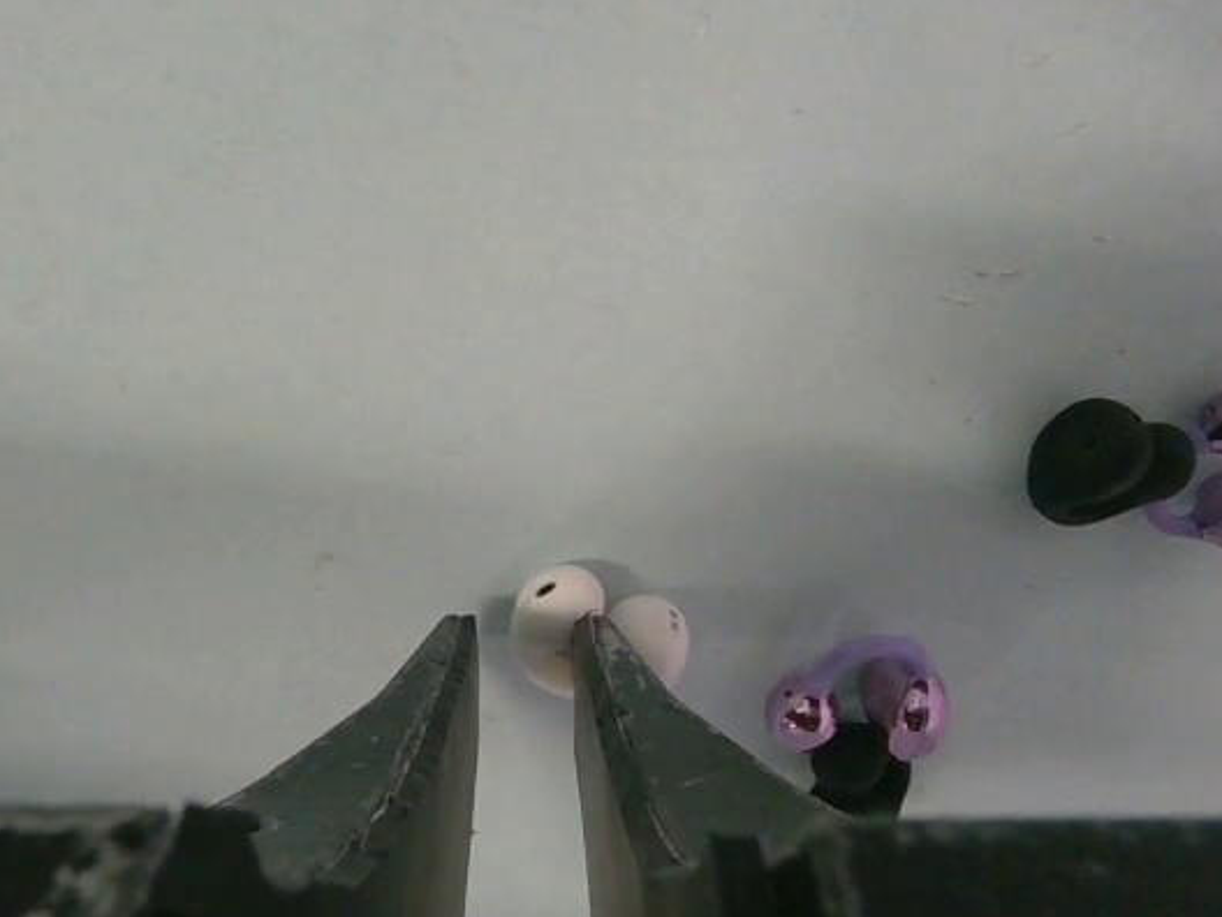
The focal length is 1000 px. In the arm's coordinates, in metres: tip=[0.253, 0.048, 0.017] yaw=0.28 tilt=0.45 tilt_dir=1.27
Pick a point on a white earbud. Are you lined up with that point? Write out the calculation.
White earbud: pixel (563, 596)
Where the gripper would land: (516, 618)
Gap right in the picture ≈ 0.007 m
Gap up in the picture ≈ 0.003 m
Picture right, in the arm's axes = (cos(yaw), sin(yaw)) = (cos(0.28), sin(0.28)) = (0.961, 0.276)
Picture up, in the arm's axes = (-sin(yaw), cos(yaw)) = (-0.276, 0.961)
Move = gap right × picture right + gap up × picture up = 0.007 × (0.961, 0.276) + 0.003 × (-0.276, 0.961) = (0.006, 0.005) m
Target = tip + move = (0.253, 0.048) + (0.006, 0.005) = (0.259, 0.053) m
Distance to move = √(0.006² + 0.005²) = 0.008 m
Lined up (within 0.02 m)? 0.008 < 0.02, so yes
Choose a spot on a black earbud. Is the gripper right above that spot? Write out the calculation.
Black earbud: pixel (1114, 457)
Where the gripper would land: (516, 618)
Gap right in the picture ≈ 0.095 m
Gap up in the picture ≈ 0.019 m
Picture right, in the arm's axes = (cos(yaw), sin(yaw)) = (cos(0.28), sin(0.28)) = (0.961, 0.276)
Picture up, in the arm's axes = (-sin(yaw), cos(yaw)) = (-0.276, 0.961)
Move = gap right × picture right + gap up × picture up = 0.095 × (0.961, 0.276) + 0.019 × (-0.276, 0.961) = (0.086, 0.044) m
Target = tip + move = (0.253, 0.048) + (0.086, 0.044) = (0.339, 0.092) m
Distance to move = √(0.086² + 0.044²) = 0.097 m
Lined up (within 0.02 m)? 0.097 ≥ 0.02, so no
